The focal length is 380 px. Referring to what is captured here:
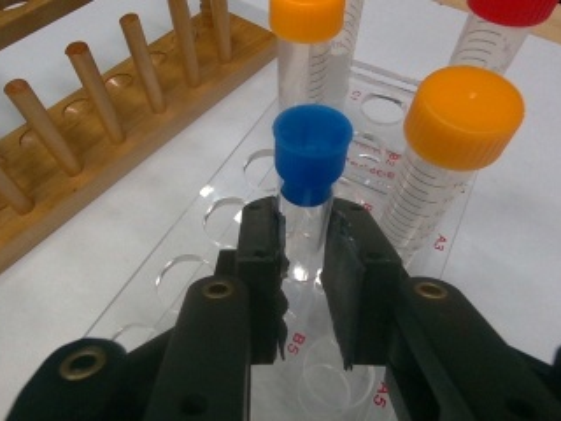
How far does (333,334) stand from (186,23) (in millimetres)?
185

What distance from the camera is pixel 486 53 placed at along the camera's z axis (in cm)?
10.9

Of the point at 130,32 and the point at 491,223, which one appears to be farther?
the point at 491,223

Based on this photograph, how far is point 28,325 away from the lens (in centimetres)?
17.2

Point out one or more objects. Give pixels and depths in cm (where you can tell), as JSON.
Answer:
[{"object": "blue-capped tube", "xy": [312, 153], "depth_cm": 6.3}, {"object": "clear plastic rack", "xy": [183, 264]}]

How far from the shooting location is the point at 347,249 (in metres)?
0.079

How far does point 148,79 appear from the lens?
0.205 m

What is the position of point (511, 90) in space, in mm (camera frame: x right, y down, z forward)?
(46, -24, 77)

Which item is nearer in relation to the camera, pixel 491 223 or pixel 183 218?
pixel 183 218

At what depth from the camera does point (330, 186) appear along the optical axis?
0.071m

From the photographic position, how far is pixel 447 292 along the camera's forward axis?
7.1 cm

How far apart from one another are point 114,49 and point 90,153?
0.121m

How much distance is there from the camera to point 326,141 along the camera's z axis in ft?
0.214

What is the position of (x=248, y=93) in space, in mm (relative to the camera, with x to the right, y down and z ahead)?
(-22, -79, 257)

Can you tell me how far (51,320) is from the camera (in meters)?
0.173

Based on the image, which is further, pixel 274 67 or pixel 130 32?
pixel 274 67

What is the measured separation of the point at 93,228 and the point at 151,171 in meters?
0.046

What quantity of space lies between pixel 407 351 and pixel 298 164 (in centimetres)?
3.9
